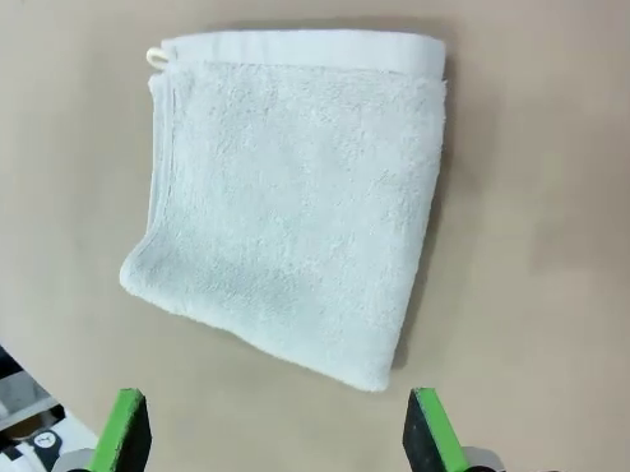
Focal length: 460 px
the spot at column 153, row 348 vs the spot at column 316, row 464 nearer - the spot at column 316, row 464
the spot at column 255, row 40 vs the spot at column 596, row 31 nearer - the spot at column 596, row 31
the spot at column 365, row 385 vs the spot at column 537, row 58 nearer - the spot at column 537, row 58
lens-to-spot at column 285, row 88 distance - 236 millimetres
